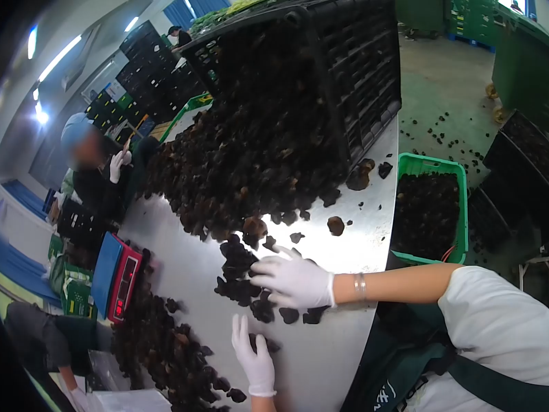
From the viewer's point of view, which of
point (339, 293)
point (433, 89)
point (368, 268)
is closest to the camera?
point (339, 293)

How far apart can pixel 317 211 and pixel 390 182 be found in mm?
180

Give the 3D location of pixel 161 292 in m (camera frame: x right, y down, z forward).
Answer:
(-0.361, 0.261, 0.549)

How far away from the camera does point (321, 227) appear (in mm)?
441

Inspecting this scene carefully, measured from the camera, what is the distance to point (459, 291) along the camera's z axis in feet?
0.602

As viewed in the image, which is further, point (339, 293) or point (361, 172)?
point (361, 172)

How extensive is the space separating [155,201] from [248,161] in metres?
0.522

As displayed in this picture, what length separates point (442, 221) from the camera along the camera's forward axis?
2.690ft

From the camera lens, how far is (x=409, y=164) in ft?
3.248

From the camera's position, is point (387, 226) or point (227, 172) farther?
point (227, 172)

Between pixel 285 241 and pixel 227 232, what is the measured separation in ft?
0.513

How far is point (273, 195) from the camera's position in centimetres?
48.4

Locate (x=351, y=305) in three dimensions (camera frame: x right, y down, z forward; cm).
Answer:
(13.7, 18.3, 33.5)

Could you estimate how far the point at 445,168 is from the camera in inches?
34.96

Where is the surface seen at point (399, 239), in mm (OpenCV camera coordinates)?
(654, 179, 958)

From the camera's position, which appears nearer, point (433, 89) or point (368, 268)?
point (368, 268)

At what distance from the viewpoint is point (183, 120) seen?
1.032m

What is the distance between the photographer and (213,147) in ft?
1.803

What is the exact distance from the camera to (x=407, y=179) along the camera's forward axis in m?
1.026

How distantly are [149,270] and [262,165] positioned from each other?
0.528 meters

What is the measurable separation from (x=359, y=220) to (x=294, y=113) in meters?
0.285

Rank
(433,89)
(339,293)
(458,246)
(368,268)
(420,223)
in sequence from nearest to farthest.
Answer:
(339,293) → (368,268) → (458,246) → (420,223) → (433,89)

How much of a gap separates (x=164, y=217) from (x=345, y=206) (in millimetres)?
621
